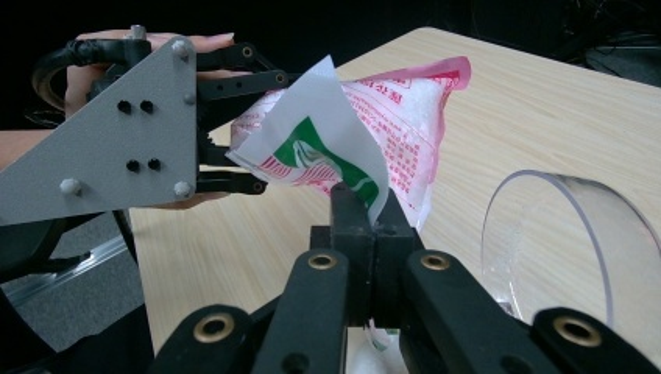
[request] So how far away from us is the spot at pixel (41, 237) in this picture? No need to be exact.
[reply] Looking through the camera, the spot at pixel (41, 237) is about 0.36 meters away.
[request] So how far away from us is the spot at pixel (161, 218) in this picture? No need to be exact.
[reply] Looking through the camera, the spot at pixel (161, 218) is about 0.42 meters away.
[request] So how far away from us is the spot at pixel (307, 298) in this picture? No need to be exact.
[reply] Looking through the camera, the spot at pixel (307, 298) is about 0.06 meters away.
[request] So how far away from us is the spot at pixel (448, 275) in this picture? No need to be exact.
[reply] Looking through the camera, the spot at pixel (448, 275) is about 0.07 meters away.
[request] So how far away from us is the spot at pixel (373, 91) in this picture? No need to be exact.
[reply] Looking through the camera, the spot at pixel (373, 91) is about 0.16 meters away.
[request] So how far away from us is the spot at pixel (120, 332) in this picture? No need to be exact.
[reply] Looking through the camera, the spot at pixel (120, 332) is about 0.41 meters away.
